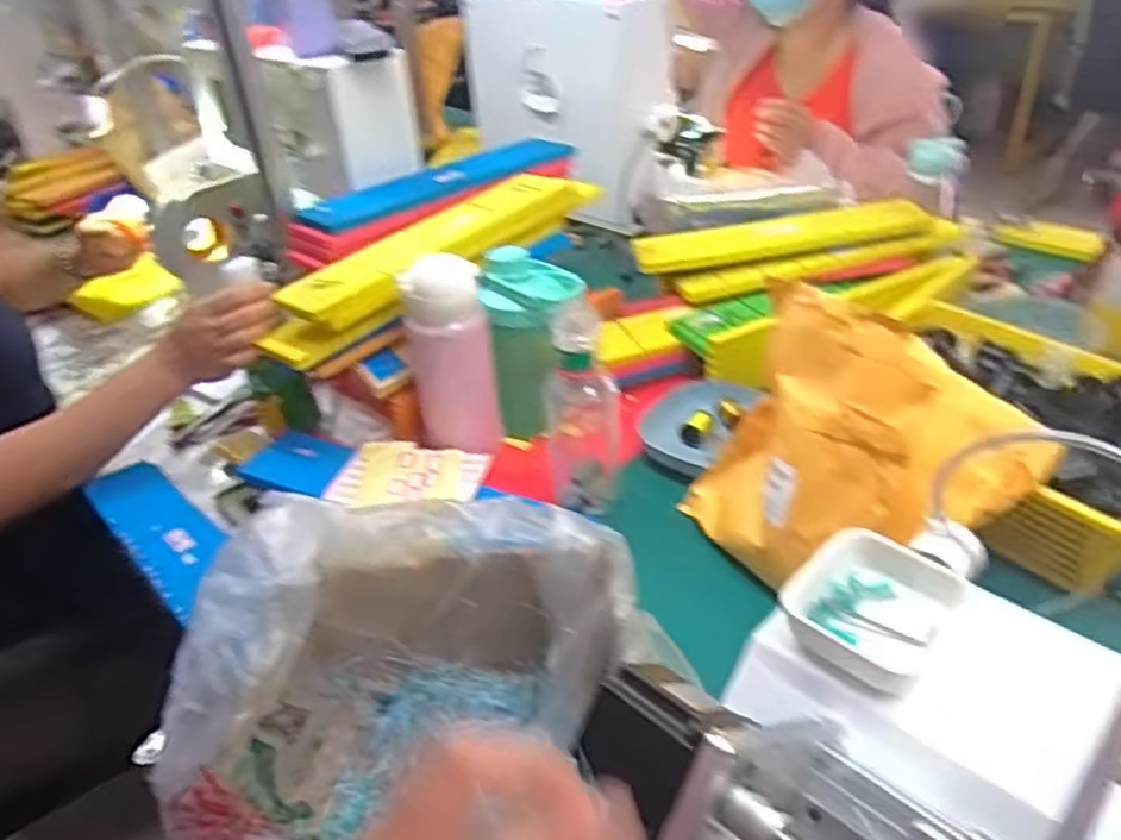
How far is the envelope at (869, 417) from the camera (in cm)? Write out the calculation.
Endpoints: (770, 333), (1058, 461)
Actual size ~ 24.0 cm
Size in pixels = sqrt((1058 - 770)**2 + (461 - 333)**2) = 315 px
Focal length ~ 850 px
Depth = focal length * actual size / size in pixels = 850 * 24.0 / 315 = 64.8 cm
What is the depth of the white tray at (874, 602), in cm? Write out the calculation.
Endpoints: (784, 584), (923, 668)
Actual size ~ 9.0 cm
Size in pixels = sqrt((923 - 784)**2 + (668 - 584)**2) = 162 px
Depth = focal length * actual size / size in pixels = 850 * 9.0 / 162 = 47.2 cm
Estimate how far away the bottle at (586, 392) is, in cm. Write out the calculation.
Endpoints: (579, 296), (591, 515)
Actual size ~ 19.5 cm
Size in pixels = sqrt((591 - 579)**2 + (515 - 296)**2) = 219 px
Depth = focal length * actual size / size in pixels = 850 * 19.5 / 219 = 75.7 cm
